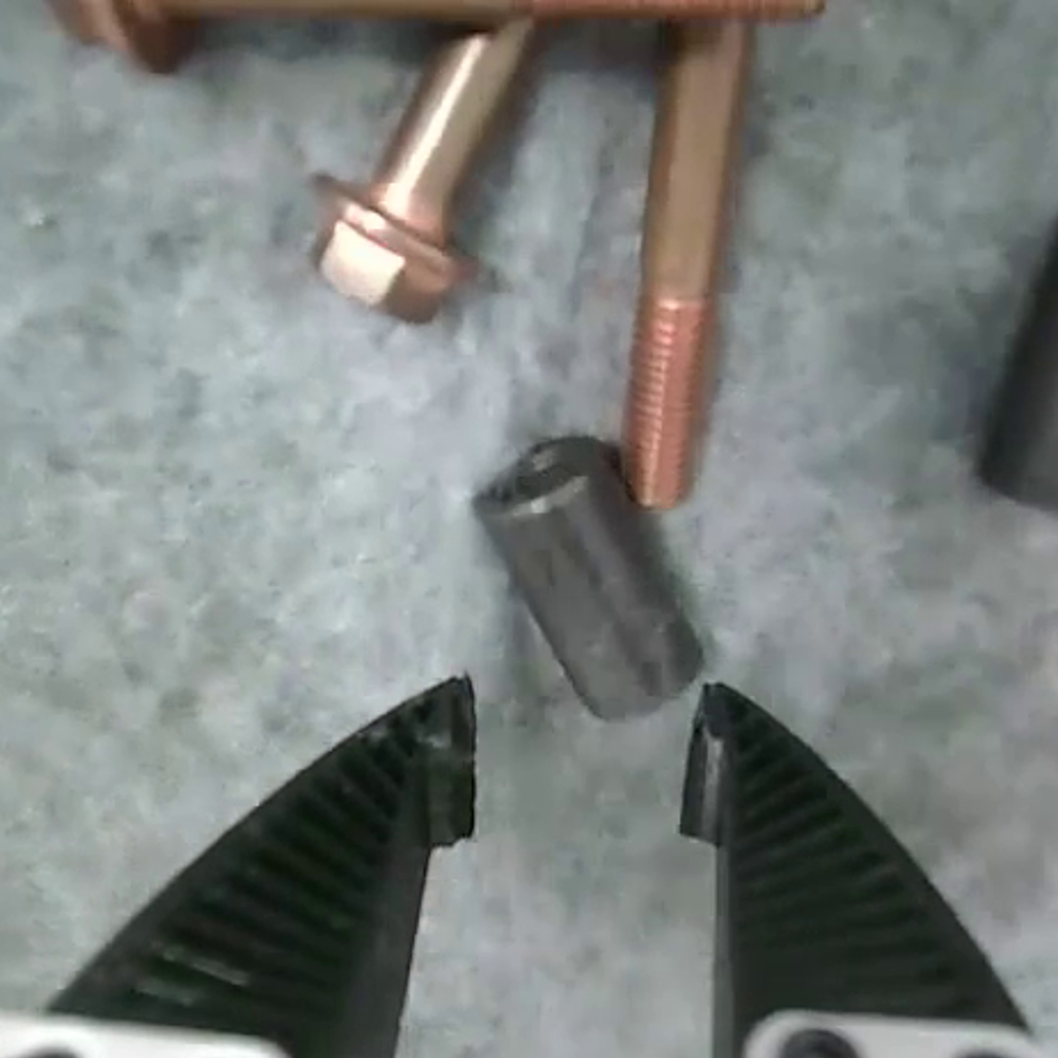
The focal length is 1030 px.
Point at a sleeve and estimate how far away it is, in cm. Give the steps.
Position in the image: (587, 575)
Edges: (530, 450), (658, 706)
Size in the image = √((658 - 530)² + (706 - 450)²) = 286 px
Physical size ≈ 4.0 cm
Depth = focal length · physical size / size in the image = 1030 · 4.0 / 286 = 14.4 cm
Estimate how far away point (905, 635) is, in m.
0.148
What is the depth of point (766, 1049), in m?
0.072
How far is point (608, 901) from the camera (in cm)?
15.9
